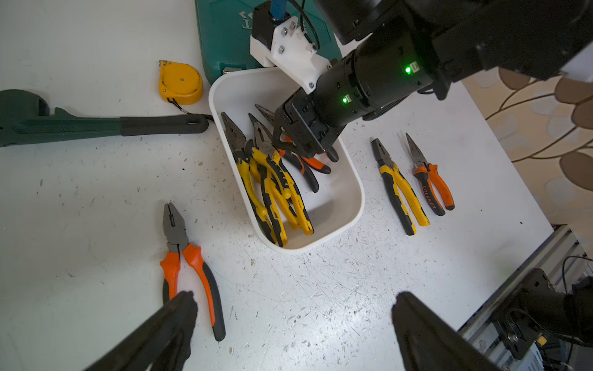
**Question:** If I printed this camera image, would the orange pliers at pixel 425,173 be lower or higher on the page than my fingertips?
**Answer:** higher

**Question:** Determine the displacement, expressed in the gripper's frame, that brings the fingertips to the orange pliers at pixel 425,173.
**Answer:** right 25.1 centimeters, down 7.6 centimeters, forward 30.5 centimeters

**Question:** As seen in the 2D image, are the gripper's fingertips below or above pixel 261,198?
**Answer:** below

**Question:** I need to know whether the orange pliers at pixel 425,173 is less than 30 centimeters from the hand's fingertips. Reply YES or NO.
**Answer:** NO

